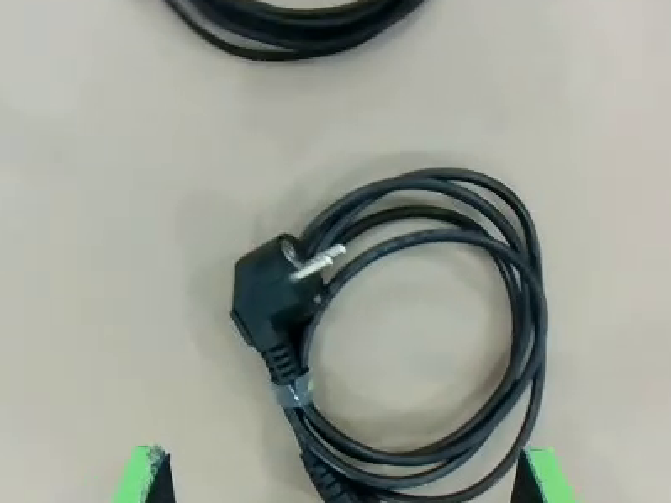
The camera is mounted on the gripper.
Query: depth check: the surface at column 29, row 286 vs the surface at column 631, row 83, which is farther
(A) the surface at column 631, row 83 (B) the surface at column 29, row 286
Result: A
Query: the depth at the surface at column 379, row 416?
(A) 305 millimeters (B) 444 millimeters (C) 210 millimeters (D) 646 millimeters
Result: A
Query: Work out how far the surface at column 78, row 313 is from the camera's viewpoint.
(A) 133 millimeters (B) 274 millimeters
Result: B
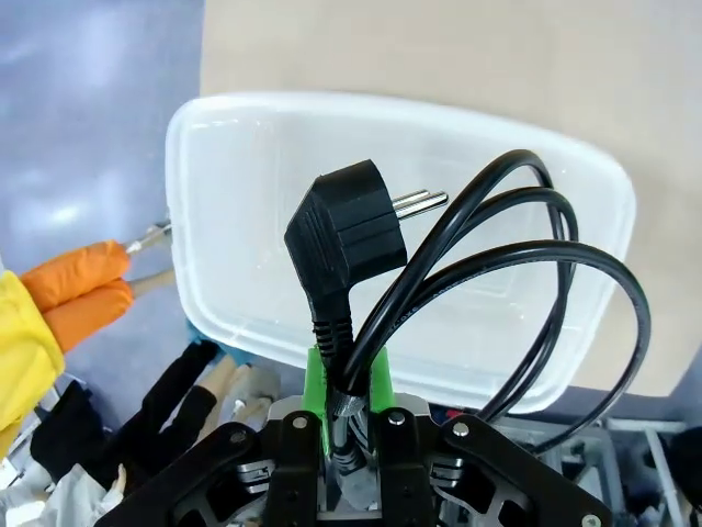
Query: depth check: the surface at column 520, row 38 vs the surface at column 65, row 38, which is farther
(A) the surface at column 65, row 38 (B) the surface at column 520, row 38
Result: A
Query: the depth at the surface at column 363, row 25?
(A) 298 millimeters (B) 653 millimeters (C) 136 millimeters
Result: A
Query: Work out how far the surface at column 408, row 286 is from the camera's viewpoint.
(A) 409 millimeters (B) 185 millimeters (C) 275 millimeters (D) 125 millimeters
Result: D
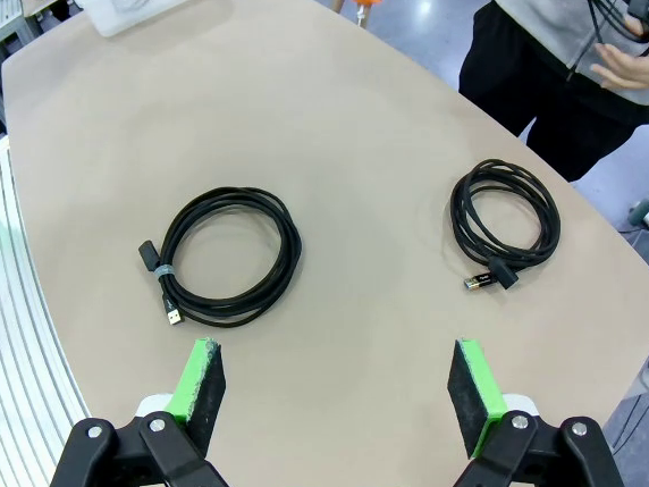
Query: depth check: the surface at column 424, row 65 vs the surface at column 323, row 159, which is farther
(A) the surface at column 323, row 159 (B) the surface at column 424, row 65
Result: B
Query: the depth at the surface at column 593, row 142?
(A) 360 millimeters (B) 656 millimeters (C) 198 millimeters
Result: B
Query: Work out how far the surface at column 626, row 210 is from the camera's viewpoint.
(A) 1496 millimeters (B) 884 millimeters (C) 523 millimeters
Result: A
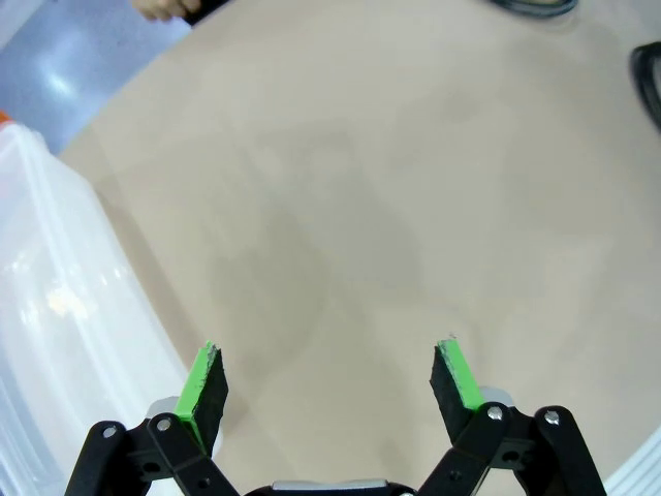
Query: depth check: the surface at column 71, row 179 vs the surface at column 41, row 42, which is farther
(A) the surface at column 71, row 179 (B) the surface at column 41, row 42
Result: B
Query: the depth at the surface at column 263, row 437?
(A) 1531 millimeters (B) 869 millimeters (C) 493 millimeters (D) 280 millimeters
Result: D
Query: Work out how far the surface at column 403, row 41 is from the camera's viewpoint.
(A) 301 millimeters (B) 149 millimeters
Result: A
